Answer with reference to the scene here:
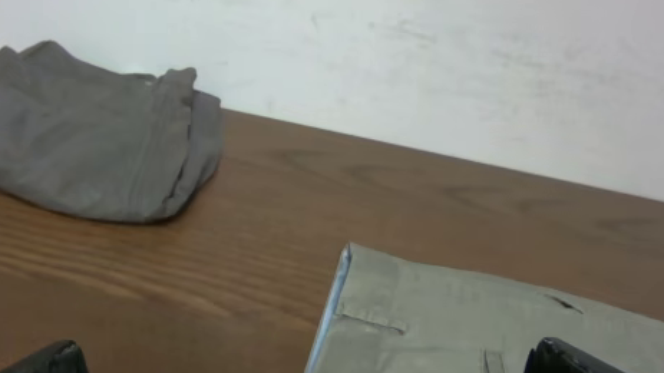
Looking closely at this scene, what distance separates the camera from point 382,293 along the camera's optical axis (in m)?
0.365

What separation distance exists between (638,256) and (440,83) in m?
0.292

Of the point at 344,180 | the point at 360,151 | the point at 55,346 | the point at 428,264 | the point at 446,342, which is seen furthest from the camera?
the point at 360,151

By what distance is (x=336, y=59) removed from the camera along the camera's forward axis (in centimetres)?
56.6

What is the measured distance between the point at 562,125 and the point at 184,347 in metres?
0.533

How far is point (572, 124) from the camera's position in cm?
60.5

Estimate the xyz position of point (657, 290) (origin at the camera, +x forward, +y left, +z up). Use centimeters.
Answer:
(46.9, -32.0, -10.3)

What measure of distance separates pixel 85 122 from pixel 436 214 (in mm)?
358

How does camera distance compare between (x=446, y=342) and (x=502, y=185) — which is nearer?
(x=446, y=342)

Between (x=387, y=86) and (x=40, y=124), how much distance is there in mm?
380

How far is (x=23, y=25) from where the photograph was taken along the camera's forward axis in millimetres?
544

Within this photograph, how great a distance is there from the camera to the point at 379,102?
593 mm

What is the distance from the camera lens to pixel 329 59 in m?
0.565

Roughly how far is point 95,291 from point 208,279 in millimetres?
77

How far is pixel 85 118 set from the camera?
430 mm

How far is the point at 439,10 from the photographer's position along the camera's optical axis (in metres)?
0.537

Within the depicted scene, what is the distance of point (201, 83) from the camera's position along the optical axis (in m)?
0.581

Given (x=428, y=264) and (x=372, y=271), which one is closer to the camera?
(x=372, y=271)

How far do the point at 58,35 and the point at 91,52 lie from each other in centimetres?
4.2

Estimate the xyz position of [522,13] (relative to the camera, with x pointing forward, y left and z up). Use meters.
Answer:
(0.538, -0.214, 0.194)

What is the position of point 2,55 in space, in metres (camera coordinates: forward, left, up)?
(0.490, 0.360, 0.143)

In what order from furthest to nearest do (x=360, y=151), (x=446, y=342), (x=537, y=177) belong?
(x=537, y=177) > (x=360, y=151) > (x=446, y=342)

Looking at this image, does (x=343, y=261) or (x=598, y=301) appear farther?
(x=598, y=301)
